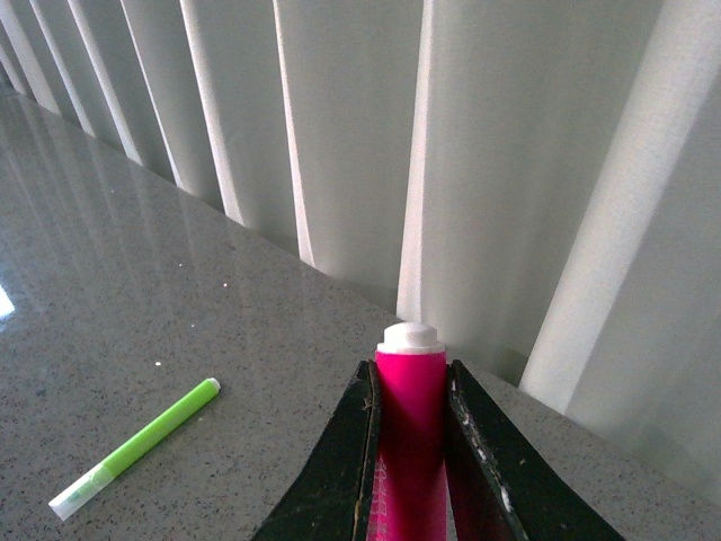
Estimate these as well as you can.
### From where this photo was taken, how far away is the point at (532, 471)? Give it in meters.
0.066 m

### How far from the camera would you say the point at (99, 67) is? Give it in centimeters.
67.4 cm

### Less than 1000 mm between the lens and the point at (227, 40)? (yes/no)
yes

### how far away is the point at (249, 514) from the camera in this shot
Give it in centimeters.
30.0 cm

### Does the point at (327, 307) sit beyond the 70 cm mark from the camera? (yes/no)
no

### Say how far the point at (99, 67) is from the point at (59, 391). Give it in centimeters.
52.5 cm

